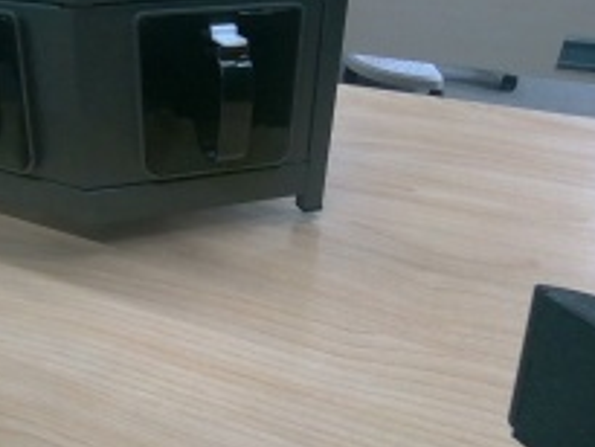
The distance between the lens and the spot at <399, 280> is 0.380 metres.
Along the camera's viewing axis, the spot at <175, 13> is 0.326 metres out.
The z-distance from the camera to the spot at <143, 431> is 0.262 metres.
distance from the spot at <44, 280> to the spot at <143, 431> is roughly 0.132 metres
The spot at <532, 387> appears at a camera distance of 0.099 metres.
From the lens, the spot at <564, 341> is about 0.092 metres away.
When the spot at <44, 280> and the spot at <134, 439> are compared by camera distance, the farther is the spot at <44, 280>.
